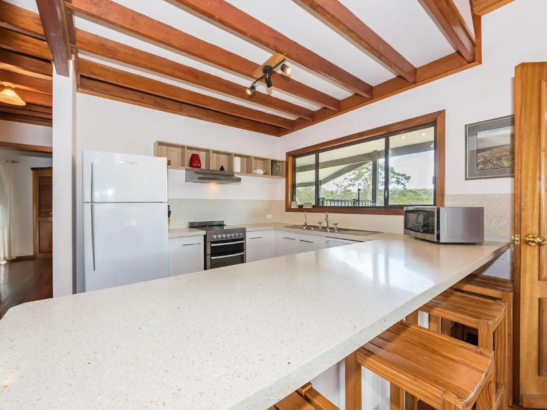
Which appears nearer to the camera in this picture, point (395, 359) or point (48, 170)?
point (395, 359)

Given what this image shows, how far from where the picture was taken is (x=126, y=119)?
308 cm

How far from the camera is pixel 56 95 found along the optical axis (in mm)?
2233

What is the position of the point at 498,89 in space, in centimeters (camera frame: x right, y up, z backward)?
(194, 100, -221)

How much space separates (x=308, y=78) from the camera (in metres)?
2.87

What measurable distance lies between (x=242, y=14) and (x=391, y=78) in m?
1.93

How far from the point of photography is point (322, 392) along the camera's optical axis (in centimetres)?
122

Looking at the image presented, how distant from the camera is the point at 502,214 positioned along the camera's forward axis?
2175 mm

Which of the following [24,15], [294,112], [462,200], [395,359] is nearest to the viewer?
[395,359]

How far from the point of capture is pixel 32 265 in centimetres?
469

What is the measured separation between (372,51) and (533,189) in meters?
1.56

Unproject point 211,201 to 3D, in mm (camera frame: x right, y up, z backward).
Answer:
(-990, 53, -3828)

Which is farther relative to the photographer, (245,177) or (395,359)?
(245,177)

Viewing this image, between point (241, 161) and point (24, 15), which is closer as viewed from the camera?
point (24, 15)

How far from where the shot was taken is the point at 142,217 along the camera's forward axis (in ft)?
8.04

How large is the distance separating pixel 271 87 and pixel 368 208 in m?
1.94

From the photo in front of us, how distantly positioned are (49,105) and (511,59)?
5045 mm

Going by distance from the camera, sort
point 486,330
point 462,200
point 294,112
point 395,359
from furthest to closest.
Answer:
point 294,112
point 462,200
point 486,330
point 395,359

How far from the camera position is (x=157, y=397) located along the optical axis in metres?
0.39

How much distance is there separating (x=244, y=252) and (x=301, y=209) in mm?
1312

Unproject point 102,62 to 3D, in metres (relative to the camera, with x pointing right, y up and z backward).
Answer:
(-1.76, 1.48, -2.43)

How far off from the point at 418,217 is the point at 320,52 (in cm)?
180

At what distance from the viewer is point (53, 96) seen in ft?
7.27
